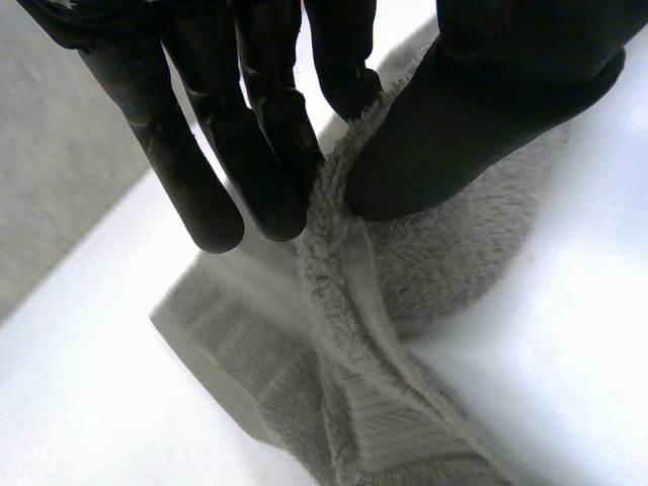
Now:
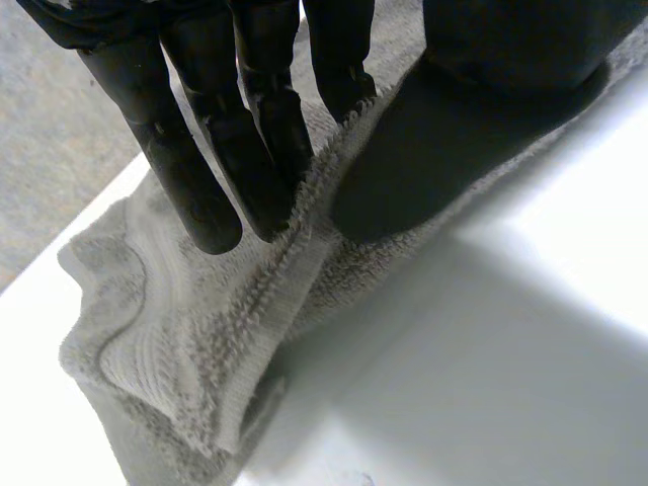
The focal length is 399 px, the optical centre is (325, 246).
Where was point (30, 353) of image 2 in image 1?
[48, 396]
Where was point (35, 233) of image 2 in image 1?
[21, 281]
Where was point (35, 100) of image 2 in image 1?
[21, 168]
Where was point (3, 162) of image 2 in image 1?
out of view
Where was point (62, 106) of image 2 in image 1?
[45, 171]
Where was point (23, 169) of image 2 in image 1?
[10, 227]
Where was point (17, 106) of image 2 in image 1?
[5, 174]
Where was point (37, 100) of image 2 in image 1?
[23, 168]
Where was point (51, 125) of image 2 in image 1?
[35, 187]
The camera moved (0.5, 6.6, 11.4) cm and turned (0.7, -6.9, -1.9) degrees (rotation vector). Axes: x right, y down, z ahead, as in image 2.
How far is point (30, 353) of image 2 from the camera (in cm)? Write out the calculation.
Same point in image 1: (48, 396)
Lens distortion: small
Corrected for the turn = (48, 396) rotated by (-0.7, 6.9, 1.9) degrees = (109, 383)
Disparity in x = 109 - 30 = 79 px
Pixels from centre = 109 - 325 = -216 px
Depth = (focal length * move right - pixels from centre * move ahead) / disparity = (399 * 0.5 - (-216) * 11.4) / 79 = (199.5 - (-2462.4)) / 79 = 2661.9 / 79 = 33.7 cm
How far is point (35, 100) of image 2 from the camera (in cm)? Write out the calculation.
Same point in image 1: (21, 168)
Lens distortion: small
Corrected for the turn = (21, 168) rotated by (-0.7, 6.9, 1.9) degrees = (94, 170)
Disparity in y = 170 - 100 = 70 px
Pixels from centre = 170 - 246 = -76 px
Depth = (focal length * move down - pixels from centre * move ahead) / disparity = (399 * 6.6 - (-76) * 11.4) / 70 = (2633.4 - (-866.4)) / 70 = 3499.8 / 70 = 50.0 cm
